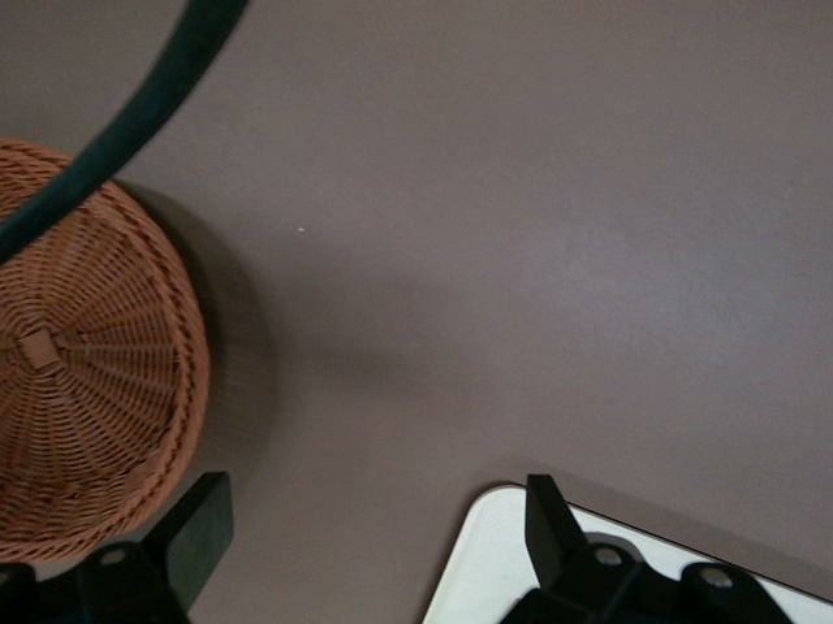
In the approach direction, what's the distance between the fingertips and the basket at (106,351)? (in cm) about 21.2 cm
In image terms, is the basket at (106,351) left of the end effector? yes
